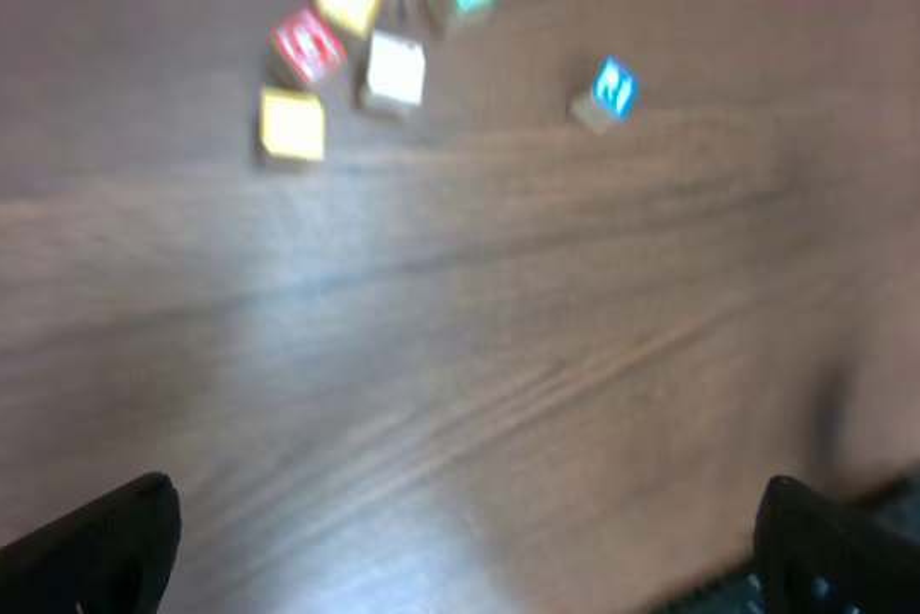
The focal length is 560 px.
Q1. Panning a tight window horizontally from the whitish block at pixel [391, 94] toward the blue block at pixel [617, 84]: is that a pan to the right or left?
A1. Right.

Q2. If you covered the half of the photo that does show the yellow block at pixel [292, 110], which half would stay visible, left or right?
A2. Right.

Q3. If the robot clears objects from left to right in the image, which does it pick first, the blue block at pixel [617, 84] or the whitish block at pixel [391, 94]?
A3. The whitish block.

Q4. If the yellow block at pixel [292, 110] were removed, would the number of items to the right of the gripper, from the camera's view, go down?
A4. No.

